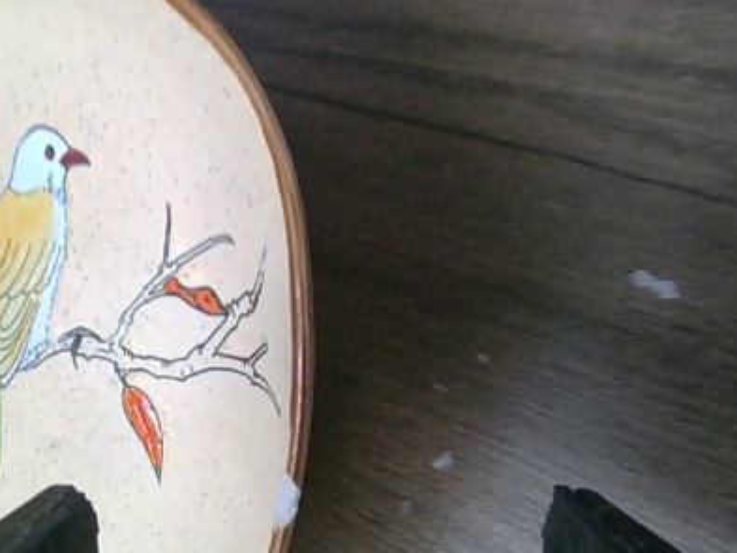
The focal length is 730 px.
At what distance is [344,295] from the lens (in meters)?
0.19

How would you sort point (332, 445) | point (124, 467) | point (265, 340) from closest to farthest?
point (265, 340)
point (124, 467)
point (332, 445)

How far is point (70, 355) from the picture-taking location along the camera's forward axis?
0.561 ft

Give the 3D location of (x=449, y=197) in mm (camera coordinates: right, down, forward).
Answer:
(19, -19, 174)

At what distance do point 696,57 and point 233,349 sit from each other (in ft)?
0.36

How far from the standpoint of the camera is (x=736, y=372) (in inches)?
5.62

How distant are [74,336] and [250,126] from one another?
3.04 inches

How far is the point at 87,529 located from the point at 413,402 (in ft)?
0.32

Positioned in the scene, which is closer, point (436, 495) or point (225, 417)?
point (225, 417)

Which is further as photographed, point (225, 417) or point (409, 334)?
point (409, 334)

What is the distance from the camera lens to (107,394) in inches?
6.48

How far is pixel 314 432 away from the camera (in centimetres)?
18.7

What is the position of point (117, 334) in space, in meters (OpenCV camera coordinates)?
(-0.057, 0.013, 0.163)

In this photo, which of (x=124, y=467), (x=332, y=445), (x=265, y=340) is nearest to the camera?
(x=265, y=340)

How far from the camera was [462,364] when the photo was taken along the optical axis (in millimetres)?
169

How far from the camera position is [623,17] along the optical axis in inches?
6.19

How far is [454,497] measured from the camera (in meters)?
0.17

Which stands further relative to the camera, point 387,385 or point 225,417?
point 387,385

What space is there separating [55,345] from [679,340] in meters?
0.14

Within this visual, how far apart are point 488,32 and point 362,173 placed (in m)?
0.04

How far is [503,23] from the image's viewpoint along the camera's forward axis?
0.17m

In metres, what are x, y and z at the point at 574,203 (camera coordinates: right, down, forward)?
(0.044, -0.016, 0.160)

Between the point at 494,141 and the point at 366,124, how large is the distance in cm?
3.4
